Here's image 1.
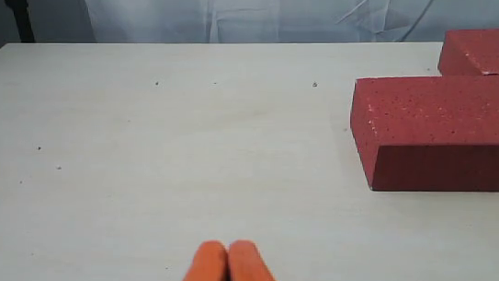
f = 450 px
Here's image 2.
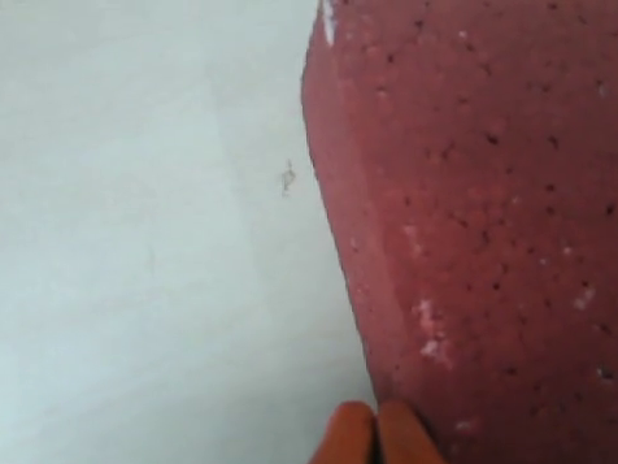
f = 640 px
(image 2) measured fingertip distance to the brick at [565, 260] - 4.9 centimetres
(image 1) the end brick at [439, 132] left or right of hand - Right
